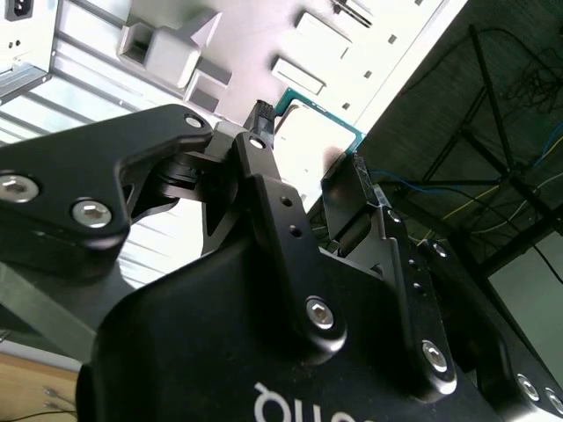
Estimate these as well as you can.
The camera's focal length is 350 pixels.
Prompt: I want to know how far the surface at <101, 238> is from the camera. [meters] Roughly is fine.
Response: 0.06

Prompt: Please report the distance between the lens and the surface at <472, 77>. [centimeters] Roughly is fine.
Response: 116

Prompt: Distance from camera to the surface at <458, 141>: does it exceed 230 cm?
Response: No.

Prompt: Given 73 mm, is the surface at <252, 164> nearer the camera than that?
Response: No.

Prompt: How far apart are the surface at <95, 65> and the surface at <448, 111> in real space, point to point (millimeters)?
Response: 1189

